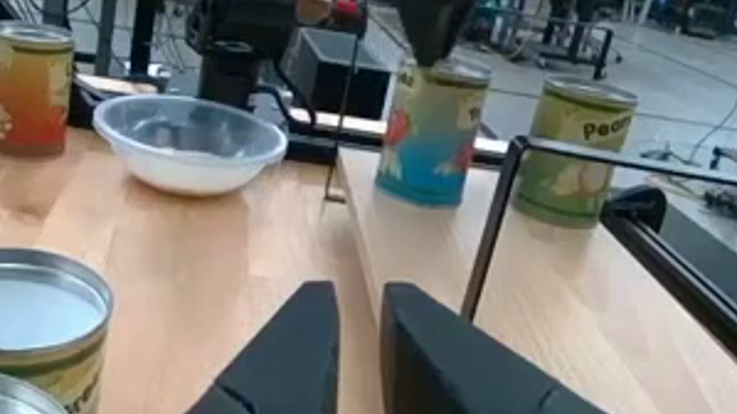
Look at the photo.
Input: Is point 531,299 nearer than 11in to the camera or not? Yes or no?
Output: No.
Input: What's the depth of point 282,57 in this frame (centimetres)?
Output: 72.5cm.
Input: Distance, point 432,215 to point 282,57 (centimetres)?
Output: 24.3cm.
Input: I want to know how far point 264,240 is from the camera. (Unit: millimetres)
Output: 583mm.
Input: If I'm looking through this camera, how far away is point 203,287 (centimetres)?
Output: 49.5cm.
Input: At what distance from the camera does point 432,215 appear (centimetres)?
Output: 57.1cm.
